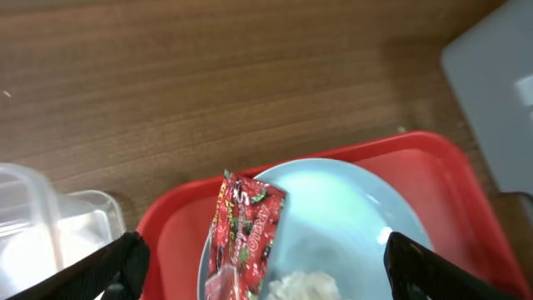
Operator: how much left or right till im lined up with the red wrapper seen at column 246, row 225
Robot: I'd say 1.5cm left.
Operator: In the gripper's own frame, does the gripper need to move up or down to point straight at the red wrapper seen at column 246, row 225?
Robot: Go down.
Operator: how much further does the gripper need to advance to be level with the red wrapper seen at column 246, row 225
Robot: Approx. 8.3cm.
